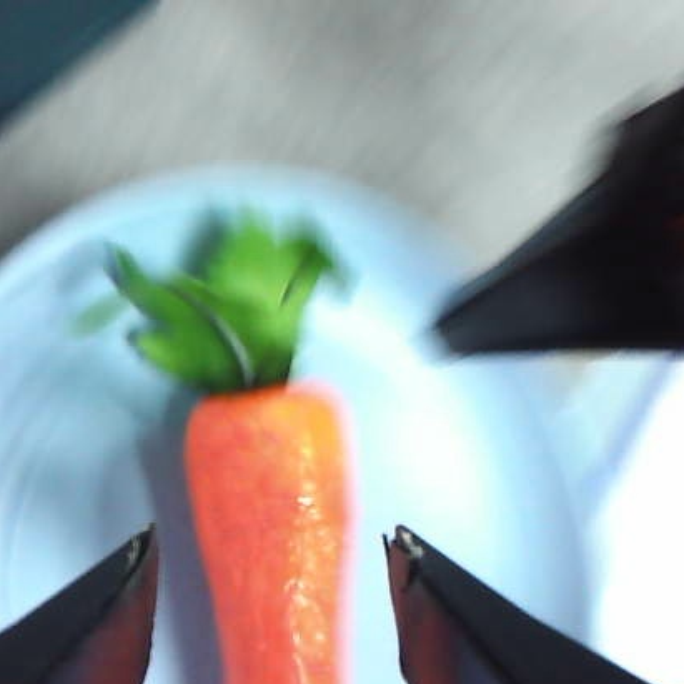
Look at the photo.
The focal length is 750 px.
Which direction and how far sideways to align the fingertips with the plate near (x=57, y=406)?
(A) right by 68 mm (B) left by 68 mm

B

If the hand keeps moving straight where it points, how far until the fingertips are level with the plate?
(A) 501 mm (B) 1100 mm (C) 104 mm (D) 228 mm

C

